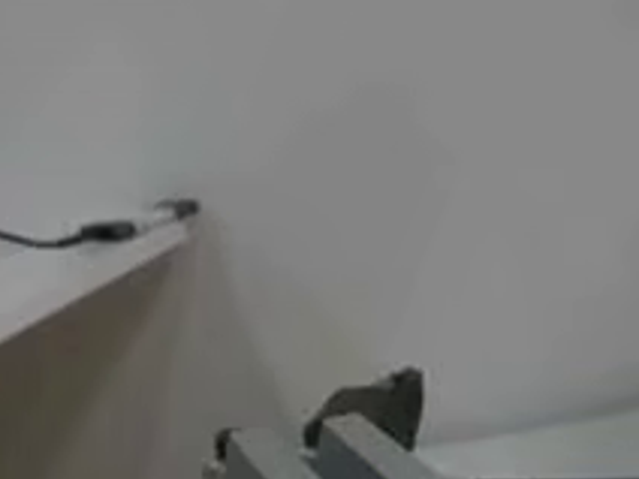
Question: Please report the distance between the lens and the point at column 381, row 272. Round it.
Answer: Approx. 0.76 meters

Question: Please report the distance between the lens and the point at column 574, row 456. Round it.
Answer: Approx. 0.66 meters

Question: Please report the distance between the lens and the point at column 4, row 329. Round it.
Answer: Approx. 0.60 meters

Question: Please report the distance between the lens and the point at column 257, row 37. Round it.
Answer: Approx. 0.74 meters

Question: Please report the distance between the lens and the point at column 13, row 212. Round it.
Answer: Approx. 0.85 meters

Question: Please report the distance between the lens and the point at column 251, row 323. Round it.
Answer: Approx. 0.81 meters

